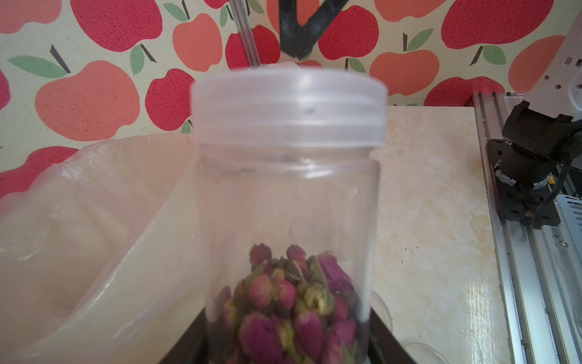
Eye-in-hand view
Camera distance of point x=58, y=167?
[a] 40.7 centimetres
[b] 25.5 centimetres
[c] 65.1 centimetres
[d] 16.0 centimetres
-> [b]
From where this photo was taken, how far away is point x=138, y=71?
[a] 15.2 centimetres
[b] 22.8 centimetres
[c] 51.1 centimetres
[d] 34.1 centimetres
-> [c]
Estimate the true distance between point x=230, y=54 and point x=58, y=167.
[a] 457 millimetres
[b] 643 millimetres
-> [b]
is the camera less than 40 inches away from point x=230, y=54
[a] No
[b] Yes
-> [b]
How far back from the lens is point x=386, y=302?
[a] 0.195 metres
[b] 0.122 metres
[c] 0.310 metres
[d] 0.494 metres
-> [c]
